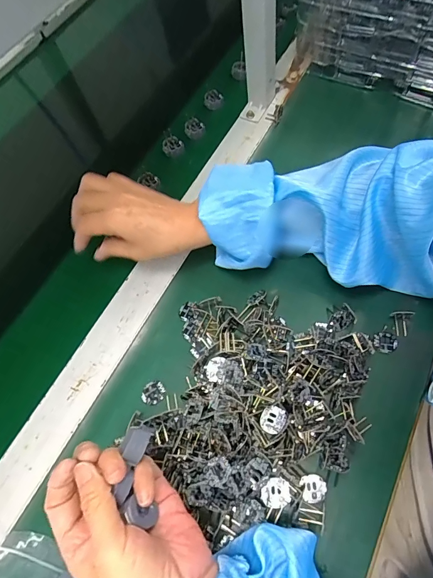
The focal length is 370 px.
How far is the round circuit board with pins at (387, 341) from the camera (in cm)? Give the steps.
Endpoints: (373, 342), (398, 342)
Actual span ≈ 2.7 cm
Span in the image = 398 − 373 = 25 px
Depth = focal length × actual span / span in the image = 370 × 2.7 / 25 = 40.0 cm
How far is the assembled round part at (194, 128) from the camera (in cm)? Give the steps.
Endpoints: (194, 117), (194, 140)
Actual span ≈ 3.3 cm
Span in the image = 140 − 117 = 23 px
Depth = focal length × actual span / span in the image = 370 × 3.3 / 23 = 53.1 cm
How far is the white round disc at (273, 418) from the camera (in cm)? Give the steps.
Endpoints: (273, 404), (273, 435)
Actual span ≈ 2.8 cm
Span in the image = 435 − 404 = 31 px
Depth = focal length × actual span / span in the image = 370 × 2.8 / 31 = 33.4 cm
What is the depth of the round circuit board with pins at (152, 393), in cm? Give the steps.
Endpoints: (153, 380), (153, 405)
Actual span ≈ 2.5 cm
Span in the image = 405 − 380 = 25 px
Depth = focal length × actual span / span in the image = 370 × 2.5 / 25 = 37.0 cm
